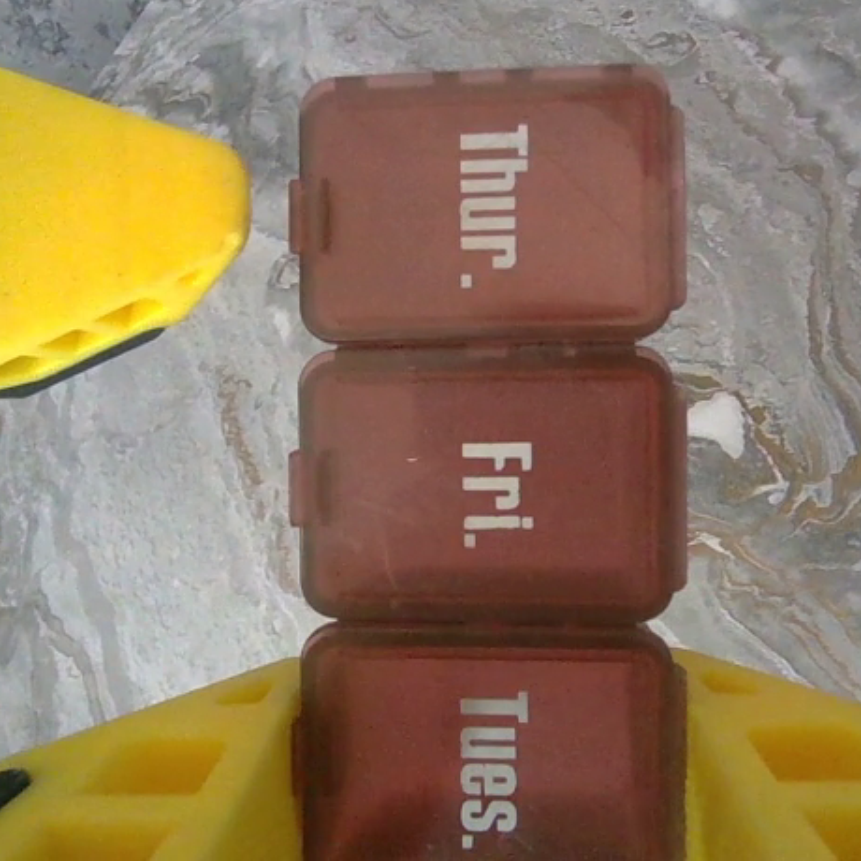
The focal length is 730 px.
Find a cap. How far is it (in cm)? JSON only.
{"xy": [496, 204], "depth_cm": 7.4}
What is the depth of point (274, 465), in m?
0.30
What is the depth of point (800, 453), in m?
0.21
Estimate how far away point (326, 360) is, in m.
0.08
